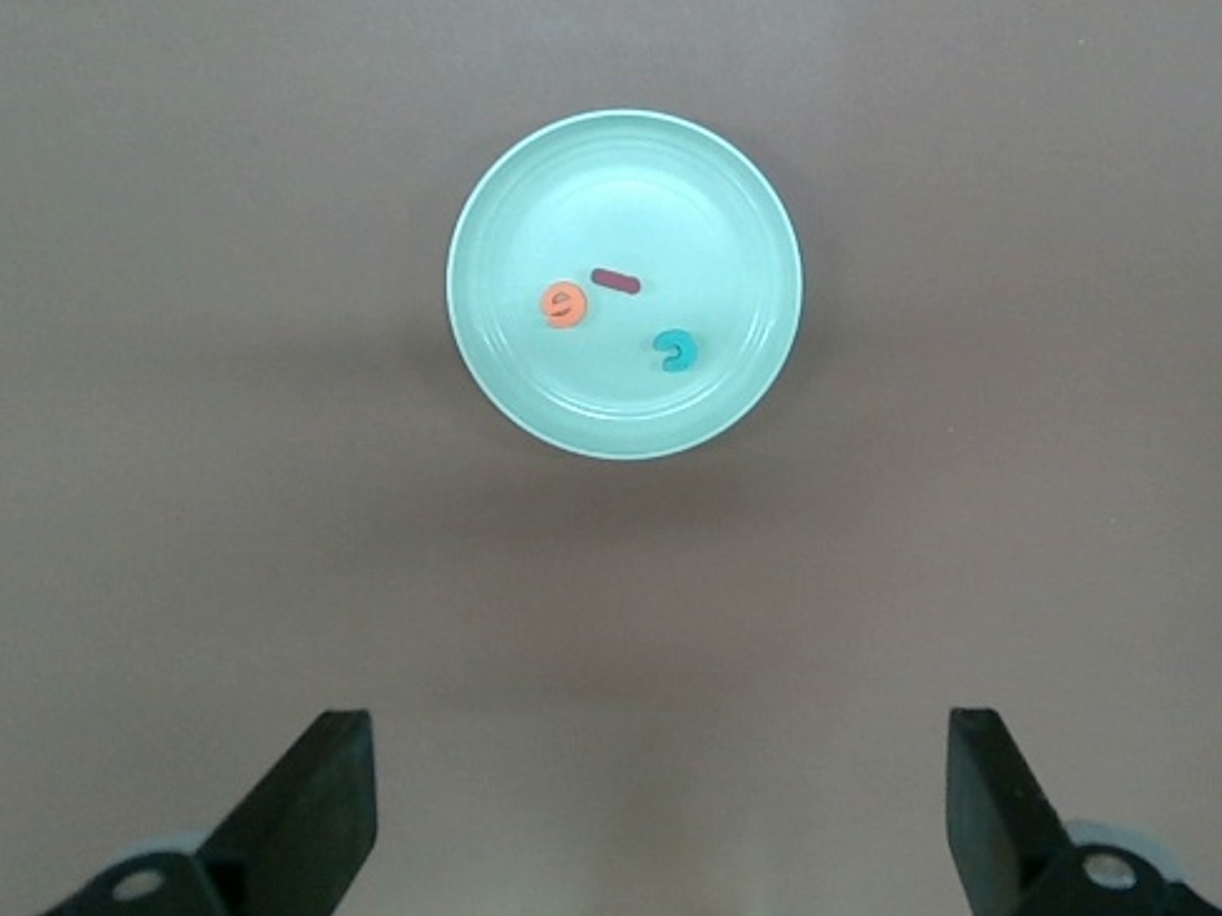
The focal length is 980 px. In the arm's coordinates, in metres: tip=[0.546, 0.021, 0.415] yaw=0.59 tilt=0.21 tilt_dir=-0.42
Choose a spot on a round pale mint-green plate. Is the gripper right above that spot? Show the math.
Round pale mint-green plate: at (518, 197)
Going straight down, the gripper lands at: (625, 287)
Offset right in the image ≈ -0.056 m
Offset up in the image ≈ 0.054 m
Image right, in the arm's axes = (cos(yaw), sin(yaw)) = (cos(0.59), sin(0.59)) = (0.831, 0.556)
Image up, in the arm's axes = (-sin(yaw), cos(yaw)) = (-0.556, 0.831)
Move = offset right × image right + offset up × image up = -0.056 × (0.831, 0.556) + 0.054 × (-0.556, 0.831) = (-0.077, 0.014) m
Target = tip + move = (0.546, 0.021) + (-0.077, 0.014) = (0.469, 0.035) m
Length of the move = √((-0.077)² + 0.014²) = 0.078 m
Lined up (within 0.02 m)? 0.078 ≥ 0.02, so no
